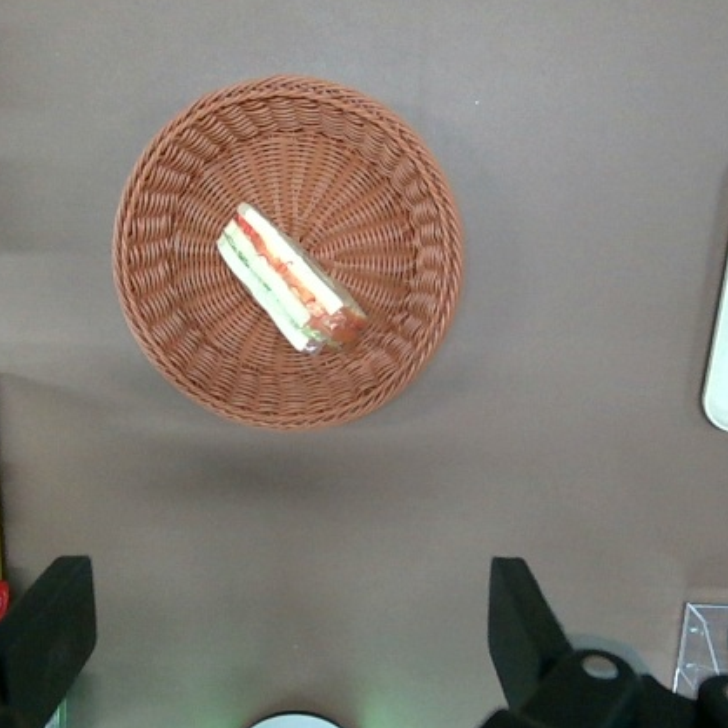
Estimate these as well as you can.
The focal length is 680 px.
Would recording the width of the basket at x=171, y=300 in place of the width of the sandwich overestimate or underestimate the true width of the sandwich? overestimate
Is the basket at x=171, y=300 more likely than the sandwich to fit entirely within the robot hand? no
